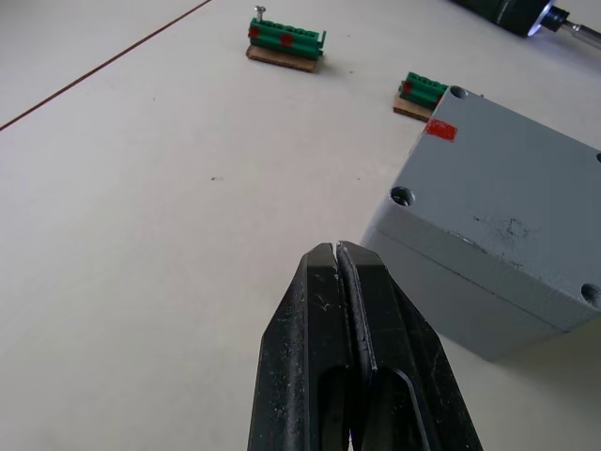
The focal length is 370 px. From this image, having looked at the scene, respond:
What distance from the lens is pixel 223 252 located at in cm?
16.0

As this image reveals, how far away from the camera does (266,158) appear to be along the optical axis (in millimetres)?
194

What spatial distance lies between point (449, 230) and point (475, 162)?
0.118 ft

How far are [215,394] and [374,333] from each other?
0.288ft

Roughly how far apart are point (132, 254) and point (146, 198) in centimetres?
2.9

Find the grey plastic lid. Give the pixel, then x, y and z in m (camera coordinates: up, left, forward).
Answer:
(507, 188), at (0.012, -0.071, 0.126)

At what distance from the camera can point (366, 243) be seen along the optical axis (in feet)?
0.442

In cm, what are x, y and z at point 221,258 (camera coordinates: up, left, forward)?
(-1.5, 3.4, 15.8)

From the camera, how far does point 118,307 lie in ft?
0.454

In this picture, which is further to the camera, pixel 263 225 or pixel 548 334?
pixel 263 225

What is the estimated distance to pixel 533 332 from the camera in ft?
0.408

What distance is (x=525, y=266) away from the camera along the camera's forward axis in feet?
0.357

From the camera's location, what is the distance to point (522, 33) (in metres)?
0.306

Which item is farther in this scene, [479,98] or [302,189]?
[302,189]

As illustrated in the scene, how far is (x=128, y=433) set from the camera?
0.117 meters

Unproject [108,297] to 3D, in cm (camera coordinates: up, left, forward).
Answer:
(-2.8, 7.4, 14.0)

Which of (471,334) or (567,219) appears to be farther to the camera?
(471,334)

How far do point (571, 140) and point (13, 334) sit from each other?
0.739 feet
